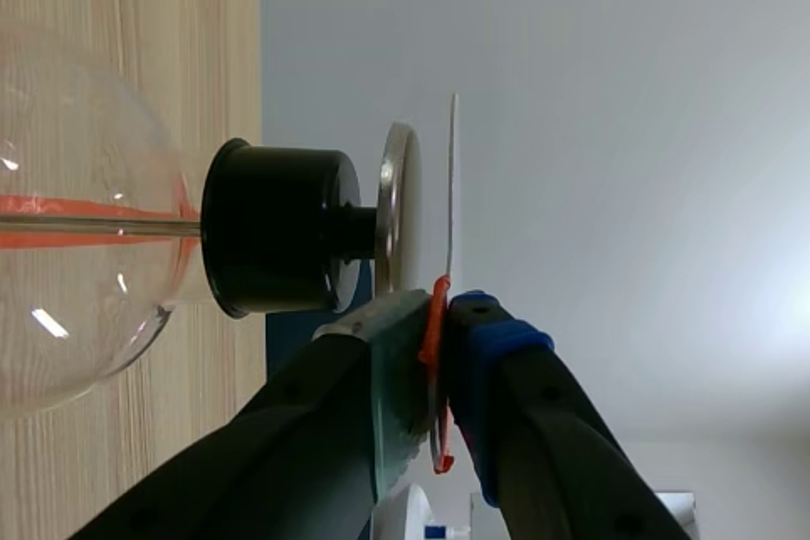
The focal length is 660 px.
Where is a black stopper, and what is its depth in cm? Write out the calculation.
Position in the image: (286, 229)
Edges: (200, 228), (373, 228)
Apparent span = 373 - 200 = 173 px
Physical span ≈ 3.5 cm
Depth = focal length · physical span / apparent span = 660 · 3.5 / 173 = 13.4 cm
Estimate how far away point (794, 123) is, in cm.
128.6
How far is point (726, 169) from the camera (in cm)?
139.9
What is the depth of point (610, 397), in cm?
247.5
